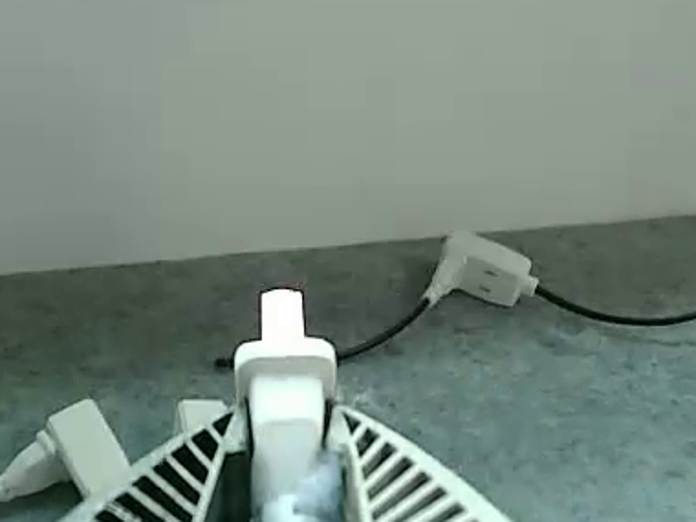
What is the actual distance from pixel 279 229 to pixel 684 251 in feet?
0.881

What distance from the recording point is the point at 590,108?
512 mm

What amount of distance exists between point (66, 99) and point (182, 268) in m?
0.112

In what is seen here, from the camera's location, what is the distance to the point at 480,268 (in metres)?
0.462

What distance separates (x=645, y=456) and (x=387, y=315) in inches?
5.67

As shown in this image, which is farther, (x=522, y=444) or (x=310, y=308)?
(x=310, y=308)

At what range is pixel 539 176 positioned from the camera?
0.527 meters

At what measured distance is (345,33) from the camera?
1.400 ft

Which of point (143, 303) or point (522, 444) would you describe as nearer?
point (522, 444)

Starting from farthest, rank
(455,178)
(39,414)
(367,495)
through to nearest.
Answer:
(455,178) > (39,414) > (367,495)

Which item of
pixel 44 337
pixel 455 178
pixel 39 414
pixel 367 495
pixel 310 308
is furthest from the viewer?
pixel 455 178

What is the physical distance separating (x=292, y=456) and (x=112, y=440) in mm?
206

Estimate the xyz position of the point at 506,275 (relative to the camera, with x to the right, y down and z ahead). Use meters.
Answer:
(0.087, 0.008, 0.459)

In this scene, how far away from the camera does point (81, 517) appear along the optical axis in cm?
9.8

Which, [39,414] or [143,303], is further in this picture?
[143,303]

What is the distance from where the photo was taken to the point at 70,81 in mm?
388

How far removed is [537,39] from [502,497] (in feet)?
0.838

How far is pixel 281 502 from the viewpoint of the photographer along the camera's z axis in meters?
0.120

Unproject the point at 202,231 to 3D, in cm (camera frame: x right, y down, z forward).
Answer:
(-8.2, -1.6, 46.0)

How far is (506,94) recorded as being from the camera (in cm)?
48.4

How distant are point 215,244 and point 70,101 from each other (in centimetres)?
11.5

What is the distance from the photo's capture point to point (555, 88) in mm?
494

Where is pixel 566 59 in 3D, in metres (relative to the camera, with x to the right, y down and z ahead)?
(0.124, -0.115, 0.485)
